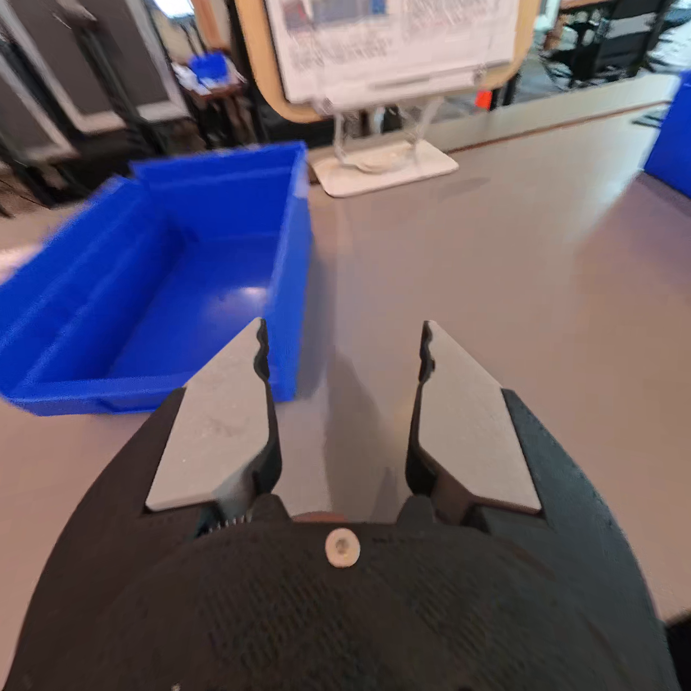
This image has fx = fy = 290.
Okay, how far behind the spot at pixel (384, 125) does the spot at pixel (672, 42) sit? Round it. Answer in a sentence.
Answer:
In this image, the spot at pixel (672, 42) is behind the spot at pixel (384, 125) by roughly 114cm.
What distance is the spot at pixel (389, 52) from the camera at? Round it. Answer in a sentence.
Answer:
The depth of the spot at pixel (389, 52) is 34cm.
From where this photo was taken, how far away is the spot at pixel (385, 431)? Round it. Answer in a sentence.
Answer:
From the lens, the spot at pixel (385, 431) is about 22cm away.
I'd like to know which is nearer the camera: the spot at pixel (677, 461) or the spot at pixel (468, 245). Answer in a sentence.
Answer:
The spot at pixel (677, 461) and the spot at pixel (468, 245) differ in depth, and the closer of them is the spot at pixel (677, 461).
